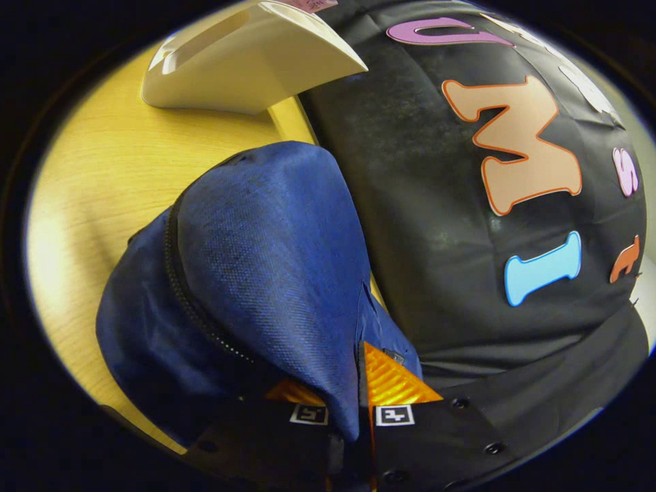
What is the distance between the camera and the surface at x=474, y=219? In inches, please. 16.0 inches
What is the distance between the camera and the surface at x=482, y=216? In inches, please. 15.7 inches
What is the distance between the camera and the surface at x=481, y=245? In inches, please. 16.4 inches
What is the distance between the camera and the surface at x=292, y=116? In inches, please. 15.4 inches
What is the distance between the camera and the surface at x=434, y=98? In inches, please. 13.2 inches
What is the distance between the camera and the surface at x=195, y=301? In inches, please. 2.8 inches
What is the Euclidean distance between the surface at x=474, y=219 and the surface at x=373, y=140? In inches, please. 12.0 inches
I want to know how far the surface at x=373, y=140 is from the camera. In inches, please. 17.1 inches
